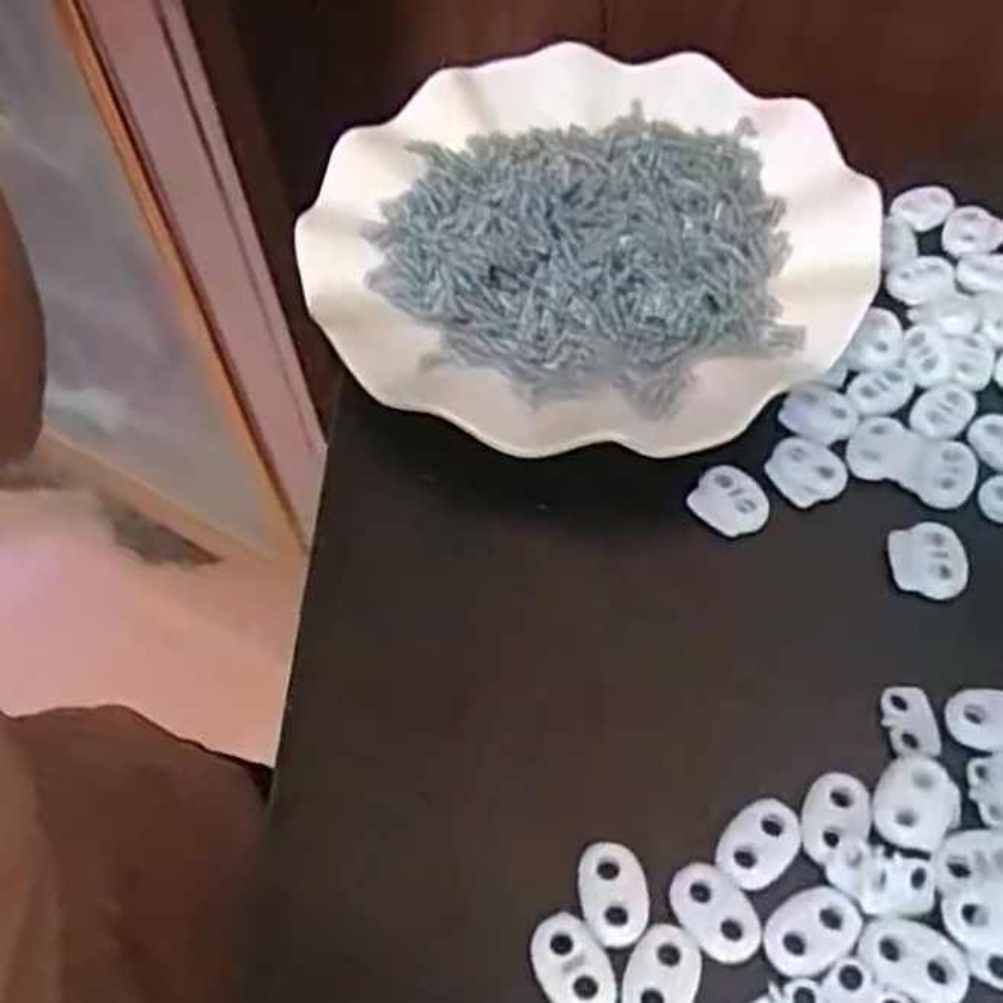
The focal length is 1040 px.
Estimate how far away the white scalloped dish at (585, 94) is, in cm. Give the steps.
Endpoints: (294, 250), (880, 250)
True size: about 19.7 cm
Size in pixels = 880 - 294 = 586 px
Depth = focal length * true size / size in pixels = 1040 * 19.7 / 586 = 35.0 cm
